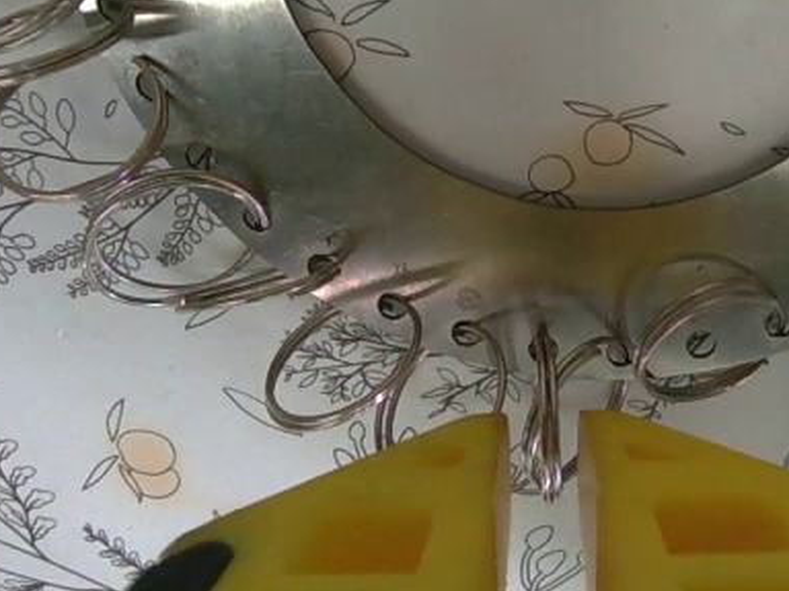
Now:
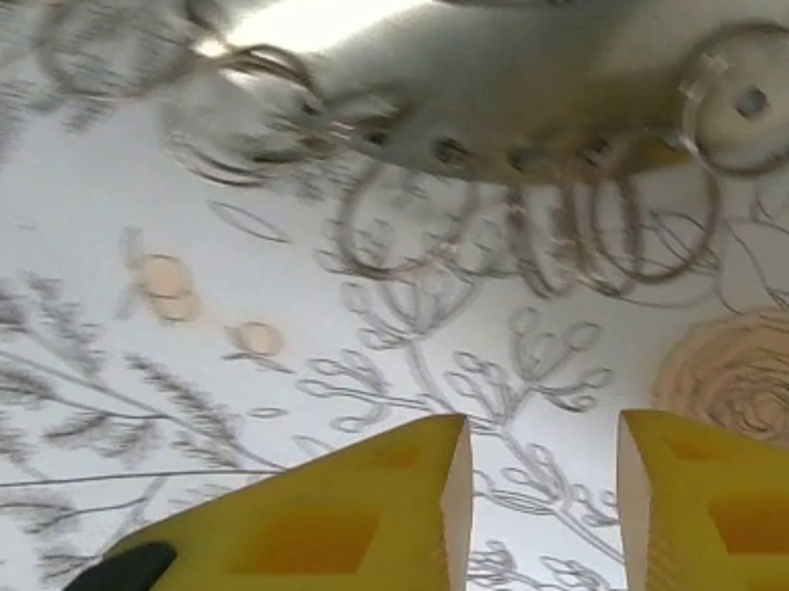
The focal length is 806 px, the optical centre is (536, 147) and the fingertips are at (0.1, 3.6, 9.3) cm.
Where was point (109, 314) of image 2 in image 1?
[72, 483]
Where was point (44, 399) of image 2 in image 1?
out of view
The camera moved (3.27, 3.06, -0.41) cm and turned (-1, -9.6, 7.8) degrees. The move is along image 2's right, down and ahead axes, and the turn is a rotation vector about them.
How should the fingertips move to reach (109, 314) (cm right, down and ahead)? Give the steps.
Match in image 1: (72, 483)
Lens distortion: small
With the camera's turn undone = (72, 483) rotated by (1, 9.6, -7.8) degrees = (283, 490)
Disparity in y = 490 - 314 = 176 px
Pixels from centre = 490 - 147 = 343 px
Depth = (focal length × move down - pixels from centre × move ahead) / disparity = (806 × 3.06 - 343 × (-0.41)) / 176 = (2466.36 - (-140.63)) / 176 = 2606.99 / 176 = 14.8 cm
Right of the camera = (x - centre x) × depth / focal length = (109 - 536) × 14.8 / 806 = -7.8 cm
Down from the camera = (y - centre y) × depth / focal length = (314 - 147) × 14.8 / 806 = 3.1 cm
Offset = (right, down, depth) - fingertips = (-7.8, 3.1, 14.8) - (0.1, 3.6, 9.3) = (-7.9, -0.5, 5.5) cm
Between the fingers? no
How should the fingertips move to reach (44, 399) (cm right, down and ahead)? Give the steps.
Match in image 1: out of view, so can't triangulate
Depth by eye ≈ 15.6 cm
Right of the camera ≈ -9.7 cm
Down from the camera ≈ 5.0 cm
Offset = (right, down, depth) - fingertips = (-9.7, 5.0, 15.6) - (0.1, 3.6, 9.3) = (-9.8, 1.4, 6.3) cm
Between the fingers? no
